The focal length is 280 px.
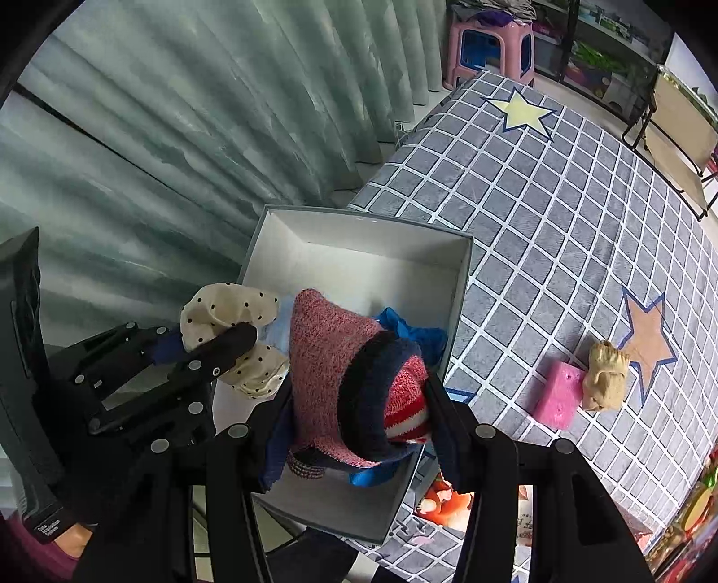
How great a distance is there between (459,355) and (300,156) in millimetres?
640

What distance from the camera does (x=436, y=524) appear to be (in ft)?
0.785

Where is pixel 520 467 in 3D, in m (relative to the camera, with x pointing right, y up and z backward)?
(0.046, -0.047, -0.061)

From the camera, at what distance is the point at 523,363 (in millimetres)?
257

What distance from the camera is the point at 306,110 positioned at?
0.570 m

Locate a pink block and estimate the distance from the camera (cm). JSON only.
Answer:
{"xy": [557, 395], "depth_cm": 22.1}

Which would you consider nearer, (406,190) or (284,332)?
(284,332)

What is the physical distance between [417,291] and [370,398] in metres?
0.229

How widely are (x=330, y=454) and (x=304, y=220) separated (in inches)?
9.21

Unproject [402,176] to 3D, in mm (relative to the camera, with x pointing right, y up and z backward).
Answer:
(52, 167, -325)

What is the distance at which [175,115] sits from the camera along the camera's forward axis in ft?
1.056

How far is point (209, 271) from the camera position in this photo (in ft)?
2.008

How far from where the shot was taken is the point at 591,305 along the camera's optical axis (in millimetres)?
243

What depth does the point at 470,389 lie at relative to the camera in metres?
0.267

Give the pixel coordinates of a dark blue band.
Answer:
(355, 381)

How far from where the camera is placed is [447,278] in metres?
0.291

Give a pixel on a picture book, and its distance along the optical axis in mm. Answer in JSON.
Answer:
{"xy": [444, 498], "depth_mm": 195}

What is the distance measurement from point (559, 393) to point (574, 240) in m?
0.184

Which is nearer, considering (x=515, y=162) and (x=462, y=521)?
(x=462, y=521)

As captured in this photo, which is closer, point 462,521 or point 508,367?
point 462,521
